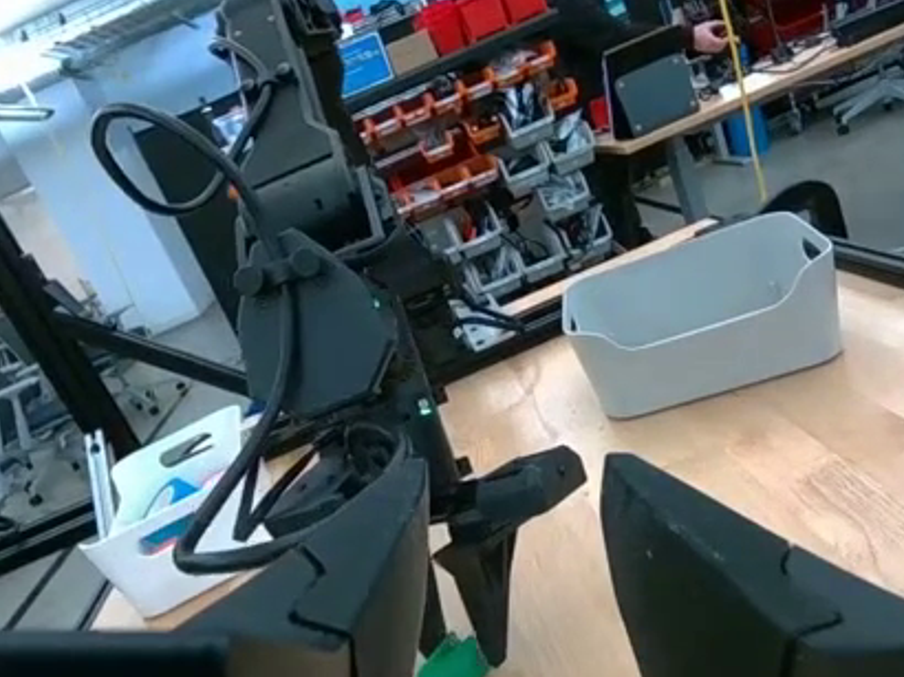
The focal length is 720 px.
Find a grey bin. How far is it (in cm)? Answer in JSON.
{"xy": [757, 316], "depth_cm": 49.1}
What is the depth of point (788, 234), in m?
0.576
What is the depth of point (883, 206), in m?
2.904
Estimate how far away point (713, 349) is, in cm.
50.8
